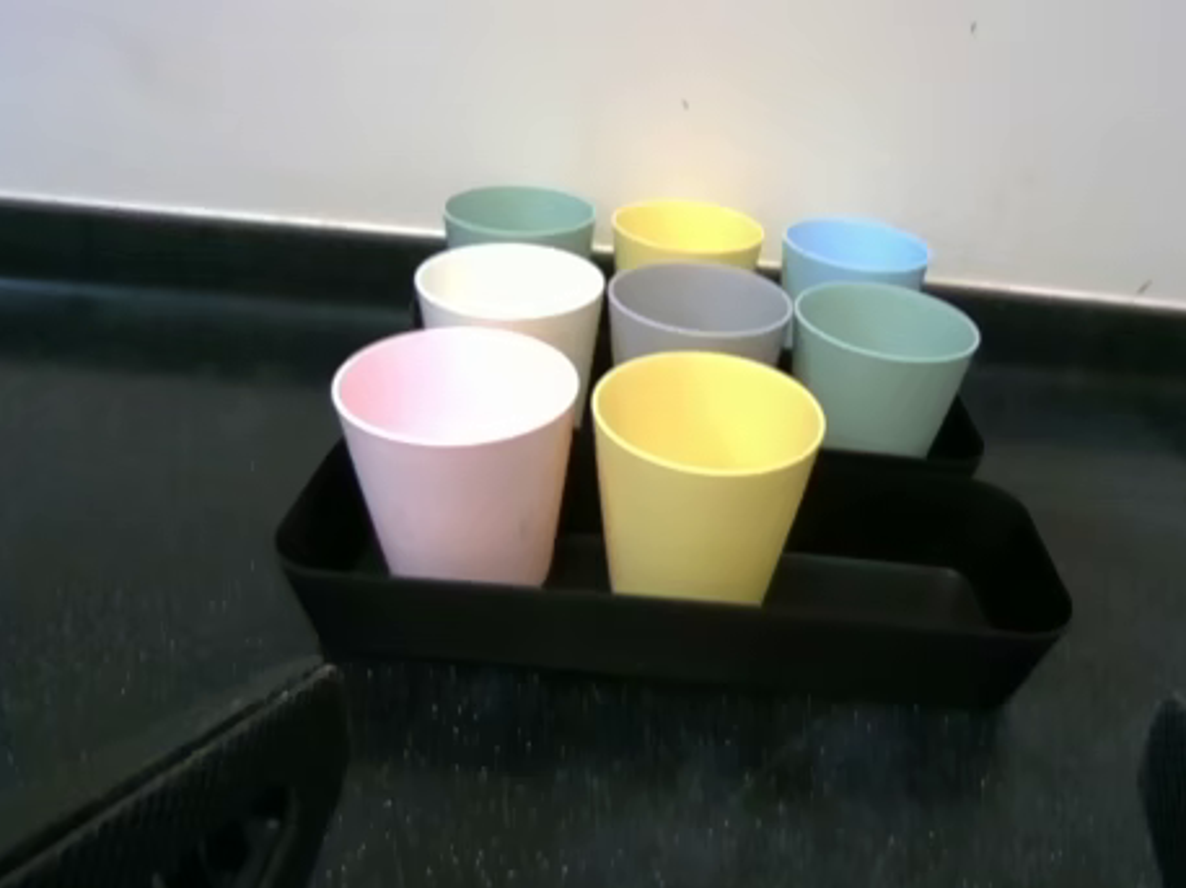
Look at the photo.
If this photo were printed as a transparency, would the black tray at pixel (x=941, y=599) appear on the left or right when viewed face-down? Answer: left
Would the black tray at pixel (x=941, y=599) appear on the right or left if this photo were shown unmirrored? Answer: right
